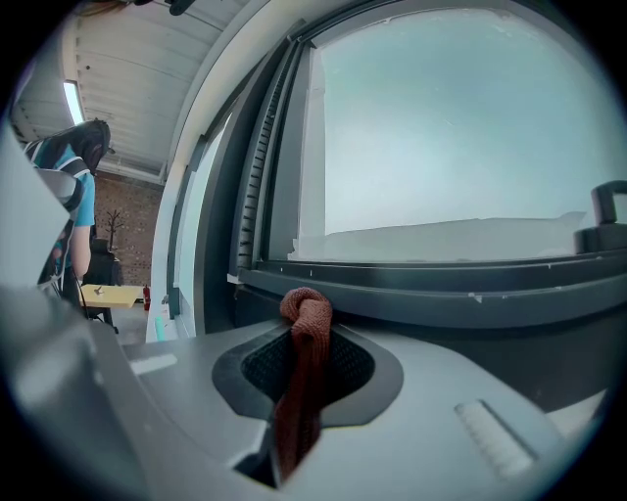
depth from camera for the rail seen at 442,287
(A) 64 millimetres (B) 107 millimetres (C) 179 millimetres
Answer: A
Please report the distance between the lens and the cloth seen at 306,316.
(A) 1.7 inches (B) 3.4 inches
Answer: B
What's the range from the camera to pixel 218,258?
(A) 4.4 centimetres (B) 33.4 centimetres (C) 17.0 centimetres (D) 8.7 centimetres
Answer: C
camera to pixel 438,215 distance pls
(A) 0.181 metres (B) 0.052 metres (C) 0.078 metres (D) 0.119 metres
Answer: D
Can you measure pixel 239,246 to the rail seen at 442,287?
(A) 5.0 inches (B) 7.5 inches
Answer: B
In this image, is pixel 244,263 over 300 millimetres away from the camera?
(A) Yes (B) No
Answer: B
